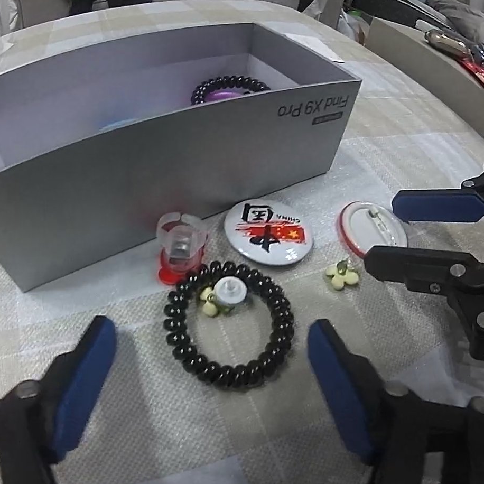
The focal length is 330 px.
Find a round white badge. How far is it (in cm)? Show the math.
Position in the image: (269, 232)
Edges: (224, 228), (312, 236)
Size in the image = √((312 − 224)² + (236 − 228)²) = 88 px
Physical size ≈ 4.1 cm
Distance from the camera = focal length × physical size / size in the image = 330 × 4.1 / 88 = 15.4 cm
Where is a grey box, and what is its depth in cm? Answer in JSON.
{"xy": [78, 146], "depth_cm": 9.3}
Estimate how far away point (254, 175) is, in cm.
15.0
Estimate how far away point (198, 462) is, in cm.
9.4
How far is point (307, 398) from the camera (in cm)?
11.0
